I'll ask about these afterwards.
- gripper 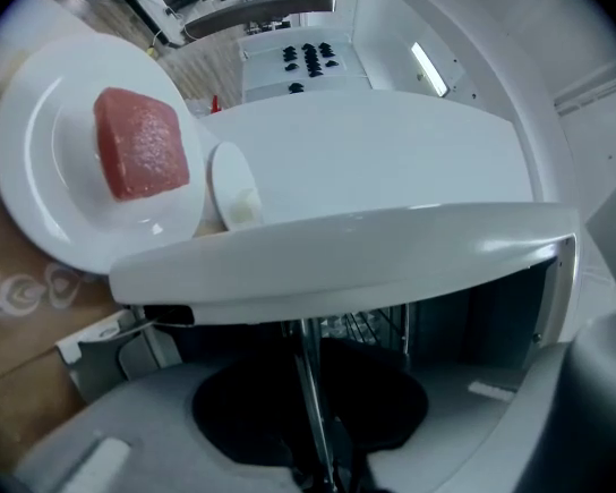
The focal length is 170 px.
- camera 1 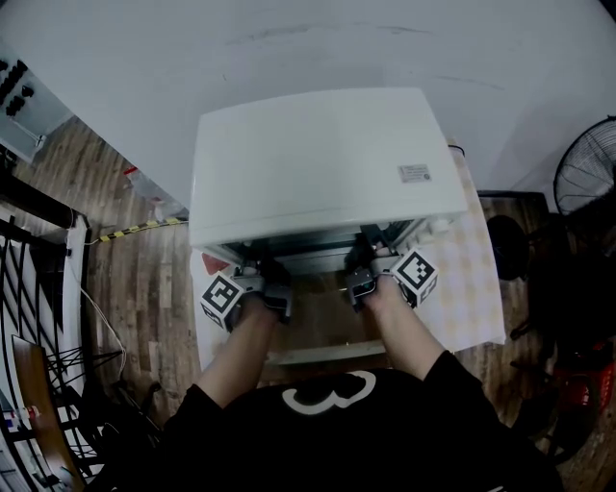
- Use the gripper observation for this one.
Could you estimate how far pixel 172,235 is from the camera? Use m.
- approx. 0.098 meters
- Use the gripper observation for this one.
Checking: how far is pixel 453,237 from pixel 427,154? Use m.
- approx. 0.725 meters
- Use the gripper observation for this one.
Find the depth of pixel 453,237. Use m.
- approx. 0.037 meters
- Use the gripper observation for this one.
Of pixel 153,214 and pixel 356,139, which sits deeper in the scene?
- pixel 356,139
